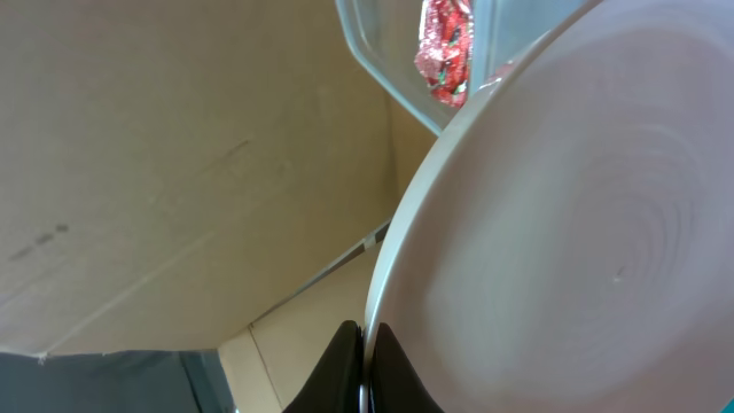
need to line the fingers up with the red foil wrapper, which way, left or right? Return JSON. -> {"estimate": "right"}
how far up or down should you move the gripper, in its own frame, to line up on the red foil wrapper (inches)? Return JSON. Use signs: + is up. -> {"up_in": 2.9}
The red foil wrapper — depth (inches)? Return JSON. -> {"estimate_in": 11.0}
